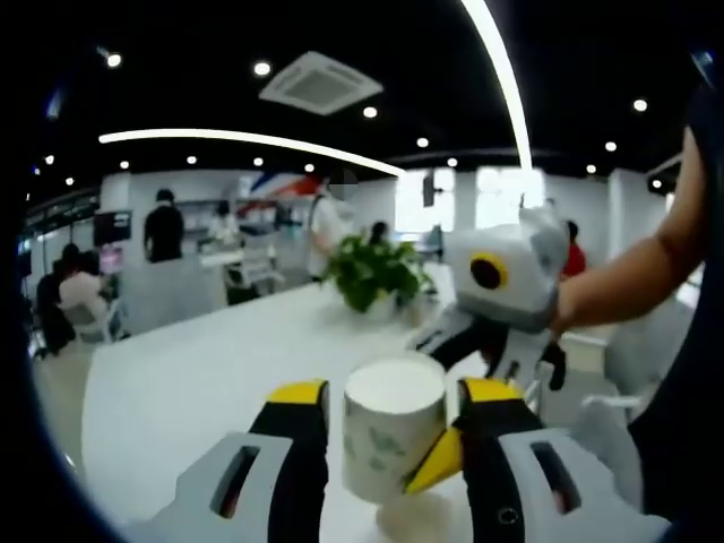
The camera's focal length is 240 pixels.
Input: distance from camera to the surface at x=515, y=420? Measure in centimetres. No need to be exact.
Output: 7 centimetres
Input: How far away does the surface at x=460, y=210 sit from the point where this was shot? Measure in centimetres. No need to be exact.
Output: 528 centimetres
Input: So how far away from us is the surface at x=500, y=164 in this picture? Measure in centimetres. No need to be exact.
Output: 454 centimetres
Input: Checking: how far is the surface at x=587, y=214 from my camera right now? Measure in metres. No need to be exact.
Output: 3.51 metres
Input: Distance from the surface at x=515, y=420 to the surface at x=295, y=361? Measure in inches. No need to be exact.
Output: 25 inches
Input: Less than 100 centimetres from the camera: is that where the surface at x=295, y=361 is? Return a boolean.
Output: true
